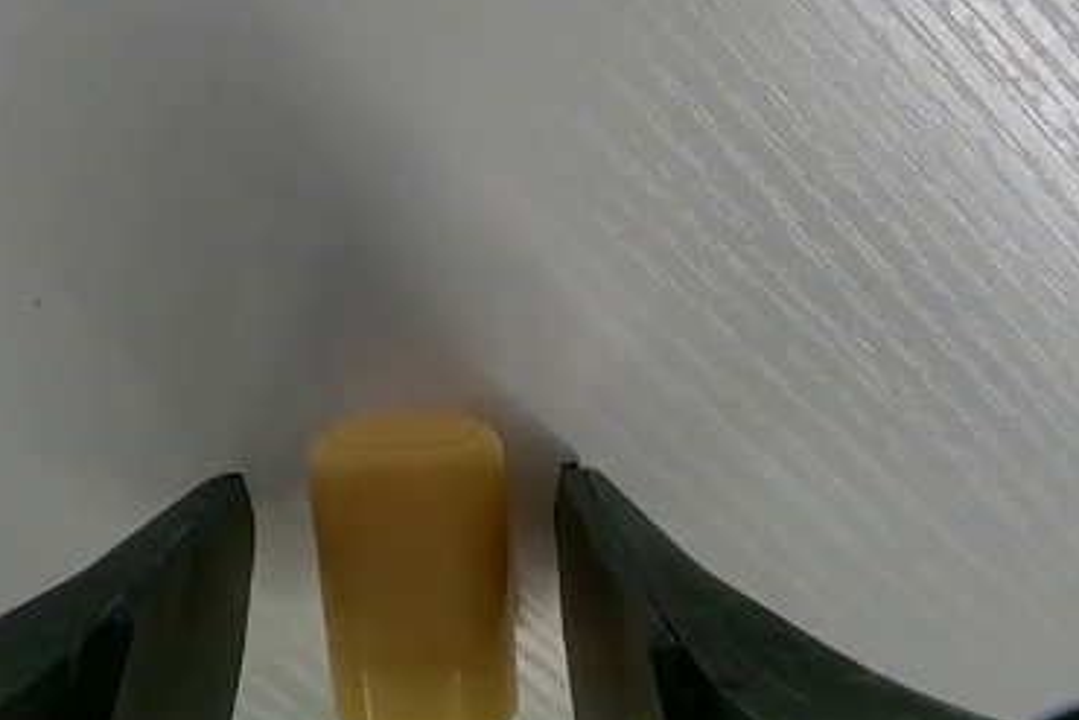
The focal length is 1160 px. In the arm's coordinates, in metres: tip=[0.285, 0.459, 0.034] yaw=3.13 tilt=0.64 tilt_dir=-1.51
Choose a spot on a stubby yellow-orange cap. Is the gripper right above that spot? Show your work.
Stubby yellow-orange cap: at (412, 572)
Where the gripper would land: (403, 495)
Gap right in the picture ≈ 0.003 m
Gap up in the picture ≈ -0.004 m
Picture right, in the arm's axes = (cos(yaw), sin(yaw)) = (cos(3.13), sin(3.13)) = (-1.000, 0.012)
Picture up, in the arm's axes = (-sin(yaw), cos(yaw)) = (-0.012, -1.000)
Move = gap right × picture right + gap up × picture up = 0.003 × (-1.000, 0.012) + (-0.004) × (-0.012, -1.000) = (-0.003, 0.004) m
New position = tip + move = (0.285, 0.459) + (-0.003, 0.004) = (0.282, 0.463) m
Distance to move = √((-0.003)² + 0.004²) = 0.005 m
Lined up (within 0.02 m)? 0.005 < 0.02, so yes
